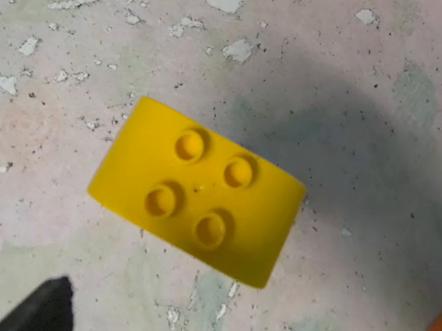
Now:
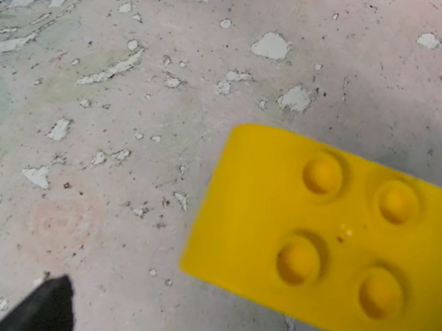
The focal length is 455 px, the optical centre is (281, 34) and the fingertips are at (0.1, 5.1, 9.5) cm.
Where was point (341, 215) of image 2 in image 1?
[198, 175]
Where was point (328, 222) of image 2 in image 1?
[188, 178]
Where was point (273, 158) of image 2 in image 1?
[157, 129]
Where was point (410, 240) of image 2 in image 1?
[242, 198]
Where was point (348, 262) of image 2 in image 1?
[196, 206]
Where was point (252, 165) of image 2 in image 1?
[149, 131]
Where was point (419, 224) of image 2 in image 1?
[250, 189]
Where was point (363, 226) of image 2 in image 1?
[212, 184]
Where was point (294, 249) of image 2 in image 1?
[160, 193]
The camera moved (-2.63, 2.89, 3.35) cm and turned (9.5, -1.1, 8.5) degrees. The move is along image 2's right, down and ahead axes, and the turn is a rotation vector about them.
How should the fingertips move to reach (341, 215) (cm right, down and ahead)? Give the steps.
Match in image 1: (198, 175)
Lens distortion: small
Corrected for the turn = (198, 175) rotated by (-9.5, 1.1, -8.5) degrees = (230, 273)
Shift in x = 230 - 341 = -111 px
Pixels from centre = 230 - 281 = -51 px
Depth = (focal length · move right - pixels from centre · move ahead) / shift = (455 · (-2.63) - (-51) · 3.35) / (-111) = (-1196.65 - (-170.85)) / (-111) = -1025.8 / (-111) = 9.2 cm
Right of the camera ≈ 1.2 cm
Down from the camera ≈ 3.4 cm
Offset = (right, down, depth) - fingertips = (1.2, 3.4, 9.2) - (0.1, 5.1, 9.5) = (1.1, -1.7, -0.3) cm
Would closing now pinch that exact spot? maybe
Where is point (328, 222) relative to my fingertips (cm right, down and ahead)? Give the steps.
Match in image 1: (188, 178)
Lens distortion: small
Corrected for the turn = (188, 178) rotated by (-9.5, 1.1, -8.5) degrees = (220, 278)
Shift in x = 220 - 328 = -108 px
Pixels from centre = 220 - 281 = -61 px
Depth = (focal length · move right - pixels from centre · move ahead) / shift = (455 · (-2.63) - (-61) · 3.35) / (-108) = (-1196.65 - (-204.35)) / (-108) = -992.3 / (-108) = 9.2 cm
Right of the camera ≈ 0.9 cm
Down from the camera ≈ 3.6 cm
Offset = (right, down, depth) - fingertips = (0.9, 3.6, 9.2) - (0.1, 5.1, 9.5) = (0.8, -1.5, -0.3) cm
Would closing now pinch that exact spot? maybe
